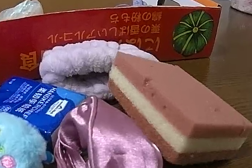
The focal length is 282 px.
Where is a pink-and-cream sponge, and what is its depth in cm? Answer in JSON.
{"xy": [173, 107], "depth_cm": 16.1}
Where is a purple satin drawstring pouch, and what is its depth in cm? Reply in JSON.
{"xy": [110, 156], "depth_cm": 13.3}
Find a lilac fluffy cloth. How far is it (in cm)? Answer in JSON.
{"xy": [76, 66], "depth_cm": 22.6}
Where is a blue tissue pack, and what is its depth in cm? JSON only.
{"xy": [35, 104], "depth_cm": 20.8}
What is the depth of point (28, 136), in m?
0.16
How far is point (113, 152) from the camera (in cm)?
13.3
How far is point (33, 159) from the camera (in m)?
0.15
